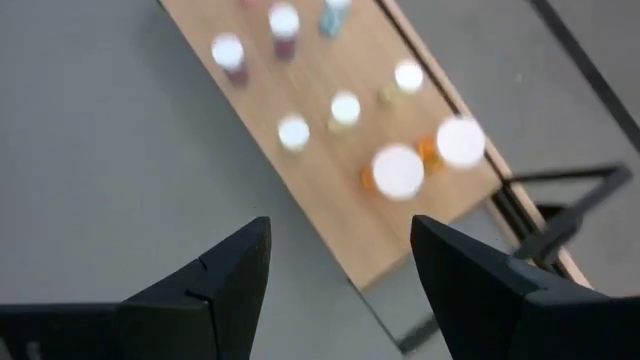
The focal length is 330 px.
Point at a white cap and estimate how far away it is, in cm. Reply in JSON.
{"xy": [398, 166], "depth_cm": 27.9}
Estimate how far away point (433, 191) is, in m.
0.347
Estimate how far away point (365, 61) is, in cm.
35.3
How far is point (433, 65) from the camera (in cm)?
40.4
